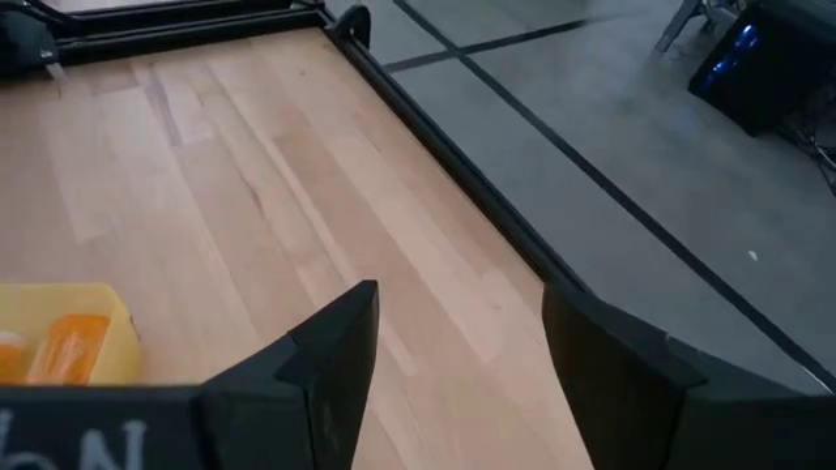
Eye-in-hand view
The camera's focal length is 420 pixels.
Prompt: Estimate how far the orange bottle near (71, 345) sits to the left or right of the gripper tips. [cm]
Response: Around 22.4 centimeters left.

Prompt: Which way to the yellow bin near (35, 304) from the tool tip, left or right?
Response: Easy: left.

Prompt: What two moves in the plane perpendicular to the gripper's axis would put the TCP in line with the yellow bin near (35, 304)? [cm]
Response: Move 25.1 centimeters left and 7.8 centimeters down.

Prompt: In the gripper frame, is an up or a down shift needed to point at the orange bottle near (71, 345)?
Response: Go down.

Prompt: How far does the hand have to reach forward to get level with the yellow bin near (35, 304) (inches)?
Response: About 5.3 inches along the axis.

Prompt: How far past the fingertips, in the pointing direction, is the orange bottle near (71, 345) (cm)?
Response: Roughly 12.0 centimeters ahead of the tips.

